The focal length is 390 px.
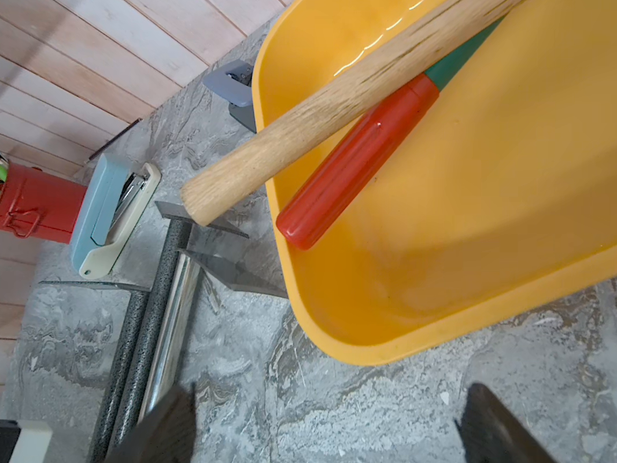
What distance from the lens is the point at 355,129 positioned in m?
0.205

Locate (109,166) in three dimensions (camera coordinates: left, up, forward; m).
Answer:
(0.235, 0.075, 0.470)

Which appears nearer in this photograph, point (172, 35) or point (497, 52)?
point (497, 52)

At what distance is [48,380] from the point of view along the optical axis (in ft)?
1.875

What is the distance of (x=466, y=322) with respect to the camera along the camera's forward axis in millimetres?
154

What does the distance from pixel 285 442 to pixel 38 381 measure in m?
0.477

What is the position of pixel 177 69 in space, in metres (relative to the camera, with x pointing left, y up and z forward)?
(0.189, 0.221, 0.554)

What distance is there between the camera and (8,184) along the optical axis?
55.6 cm

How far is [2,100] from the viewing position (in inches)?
23.94

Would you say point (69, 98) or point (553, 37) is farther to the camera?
point (69, 98)

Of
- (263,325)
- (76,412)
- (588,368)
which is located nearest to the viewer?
(588,368)

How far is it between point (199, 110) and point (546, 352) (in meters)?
0.443

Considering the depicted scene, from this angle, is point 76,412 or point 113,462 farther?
point 76,412

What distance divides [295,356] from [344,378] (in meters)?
0.046

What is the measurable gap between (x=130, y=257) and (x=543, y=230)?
465mm

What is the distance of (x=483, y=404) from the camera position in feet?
0.283

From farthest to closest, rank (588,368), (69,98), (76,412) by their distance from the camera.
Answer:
(69,98) → (76,412) → (588,368)

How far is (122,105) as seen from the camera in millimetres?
619

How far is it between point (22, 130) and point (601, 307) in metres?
0.818

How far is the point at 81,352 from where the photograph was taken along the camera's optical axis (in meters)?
0.532

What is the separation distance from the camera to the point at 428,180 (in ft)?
0.832

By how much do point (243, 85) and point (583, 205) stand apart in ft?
0.932

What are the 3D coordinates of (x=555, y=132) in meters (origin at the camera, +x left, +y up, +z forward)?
(-0.140, 0.053, 0.207)
